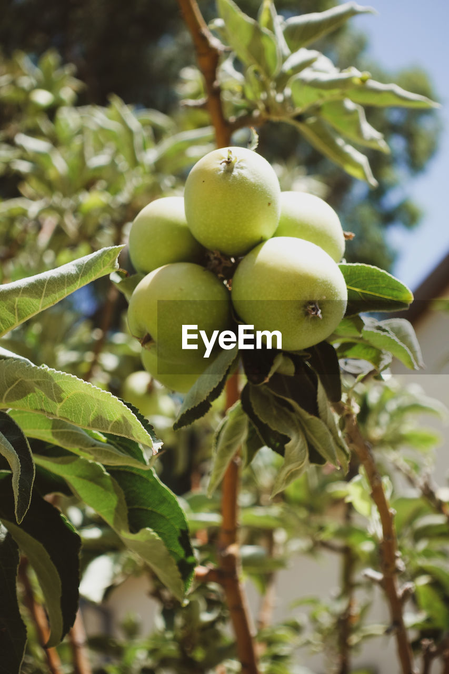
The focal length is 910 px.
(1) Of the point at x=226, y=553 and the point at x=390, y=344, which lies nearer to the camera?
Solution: the point at x=390, y=344
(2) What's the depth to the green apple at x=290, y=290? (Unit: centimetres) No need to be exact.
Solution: 44 cm
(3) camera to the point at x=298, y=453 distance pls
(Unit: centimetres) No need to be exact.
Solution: 46 cm
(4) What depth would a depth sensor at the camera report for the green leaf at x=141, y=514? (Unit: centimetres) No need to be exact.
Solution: 49 cm
